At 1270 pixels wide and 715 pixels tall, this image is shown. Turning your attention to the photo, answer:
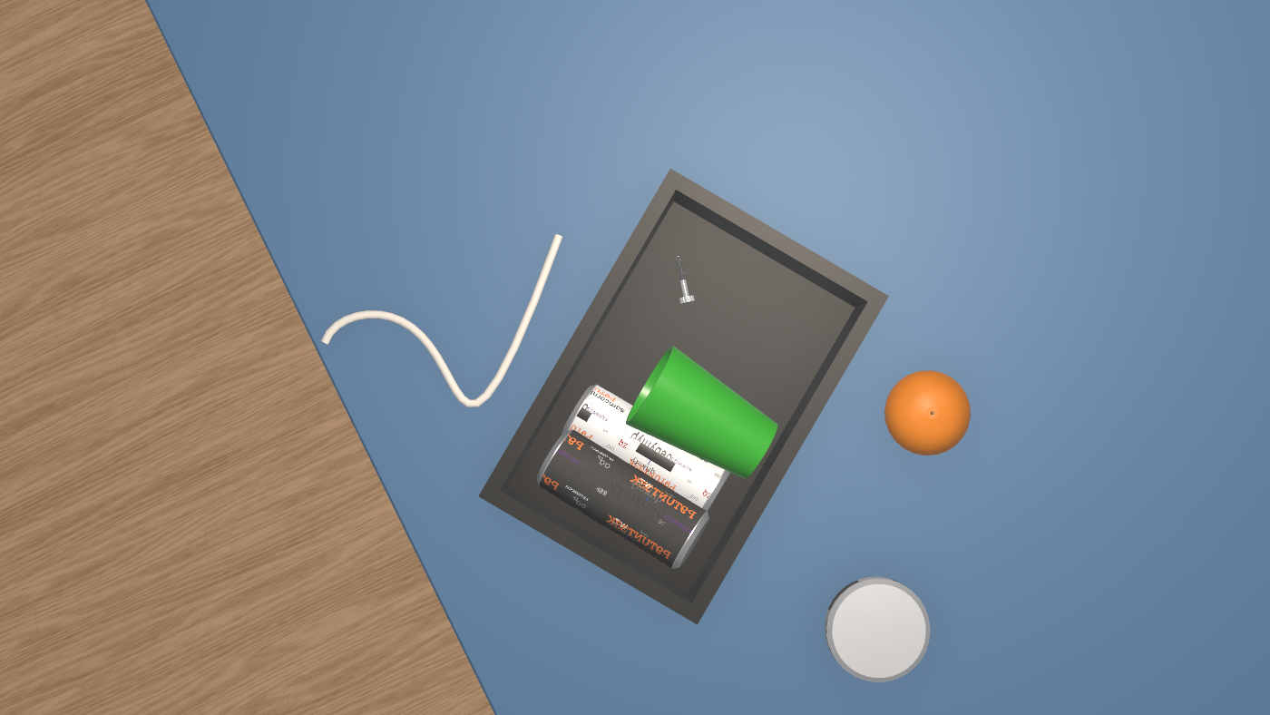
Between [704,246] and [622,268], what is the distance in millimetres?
137

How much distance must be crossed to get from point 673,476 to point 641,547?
0.214 feet

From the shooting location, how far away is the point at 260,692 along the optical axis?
9.510ft

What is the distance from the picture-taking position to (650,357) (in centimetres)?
212.1

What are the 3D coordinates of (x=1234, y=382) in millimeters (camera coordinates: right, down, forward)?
(501, 21, 2124)

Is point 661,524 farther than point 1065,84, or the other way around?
point 1065,84

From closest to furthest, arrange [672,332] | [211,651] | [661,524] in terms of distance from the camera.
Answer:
[661,524]
[672,332]
[211,651]

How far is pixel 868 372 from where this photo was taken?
212.4cm

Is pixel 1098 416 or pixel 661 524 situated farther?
pixel 1098 416

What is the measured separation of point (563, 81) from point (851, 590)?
1.596ft

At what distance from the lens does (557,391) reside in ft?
6.57

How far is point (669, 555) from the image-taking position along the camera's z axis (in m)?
2.00

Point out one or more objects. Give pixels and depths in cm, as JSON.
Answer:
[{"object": "bolt", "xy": [683, 283], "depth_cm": 211.4}]

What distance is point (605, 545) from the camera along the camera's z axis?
2.09 m

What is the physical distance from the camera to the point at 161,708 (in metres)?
2.90

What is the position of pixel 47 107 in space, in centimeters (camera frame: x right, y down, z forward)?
(-67.3, -28.7, 291.2)

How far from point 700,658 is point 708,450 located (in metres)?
0.21

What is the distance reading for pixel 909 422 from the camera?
6.768 feet
